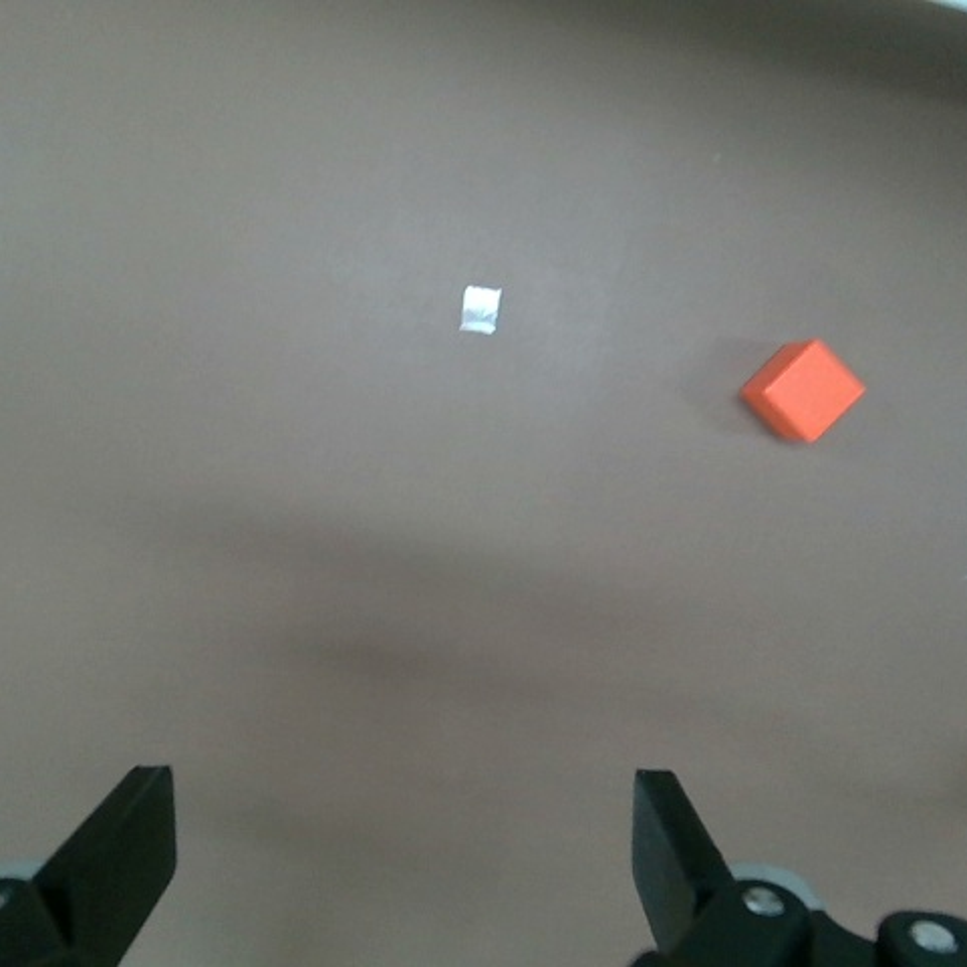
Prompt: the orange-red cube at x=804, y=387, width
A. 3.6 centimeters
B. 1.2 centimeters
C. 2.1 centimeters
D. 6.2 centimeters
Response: D

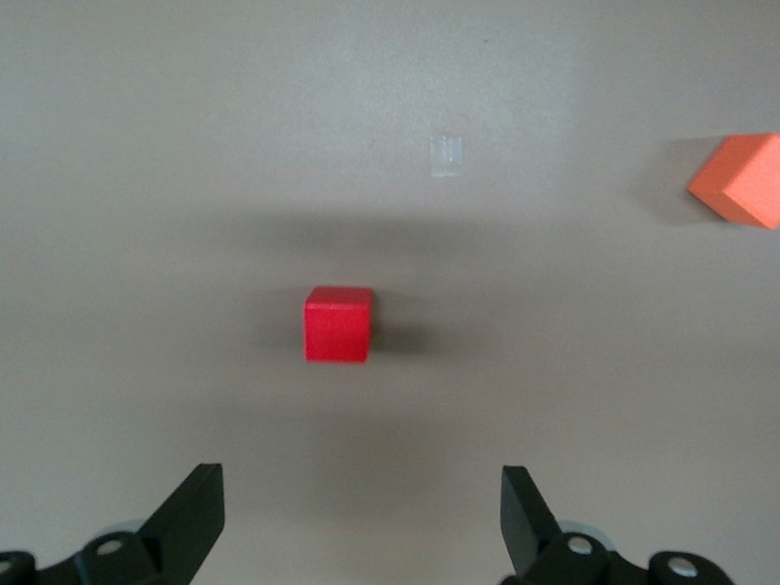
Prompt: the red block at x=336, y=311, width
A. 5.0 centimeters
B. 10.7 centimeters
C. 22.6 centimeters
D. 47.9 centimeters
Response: A

